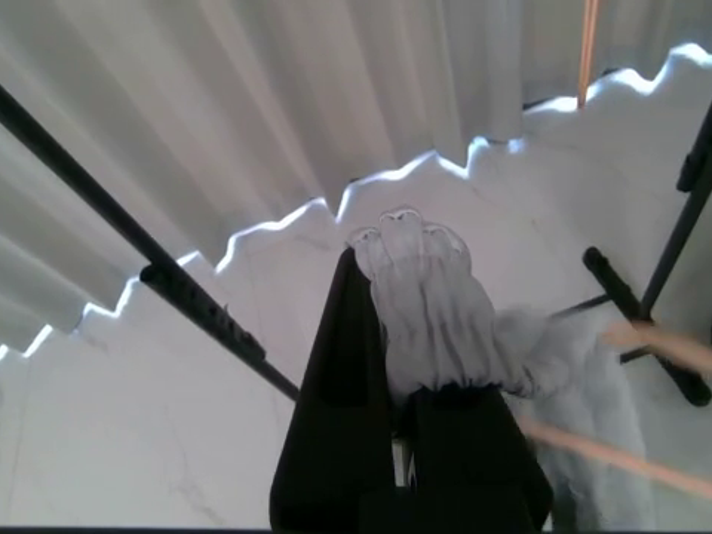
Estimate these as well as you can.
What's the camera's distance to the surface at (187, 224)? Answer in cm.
139.9 centimeters or so.
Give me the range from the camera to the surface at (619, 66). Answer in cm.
Around 145.8 centimeters.
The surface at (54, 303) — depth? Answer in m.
Somewhere near 1.460 meters.
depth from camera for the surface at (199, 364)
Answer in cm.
135.9 centimeters, roughly.
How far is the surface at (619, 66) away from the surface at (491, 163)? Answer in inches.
approx 18.8 inches
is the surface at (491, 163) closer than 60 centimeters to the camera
No.
